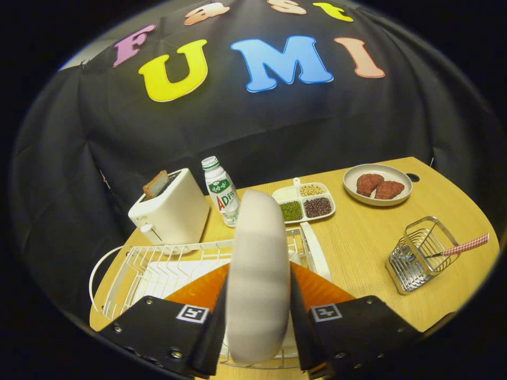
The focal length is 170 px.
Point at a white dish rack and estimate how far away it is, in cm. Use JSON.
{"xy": [163, 269], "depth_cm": 30.9}
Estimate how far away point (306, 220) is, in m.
0.35
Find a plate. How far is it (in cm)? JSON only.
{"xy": [393, 174], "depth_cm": 39.6}
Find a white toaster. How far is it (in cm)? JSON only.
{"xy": [170, 215], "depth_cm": 31.1}
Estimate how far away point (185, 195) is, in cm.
38.1
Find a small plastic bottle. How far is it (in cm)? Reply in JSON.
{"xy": [217, 178], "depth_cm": 34.7}
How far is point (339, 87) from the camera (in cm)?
49.9
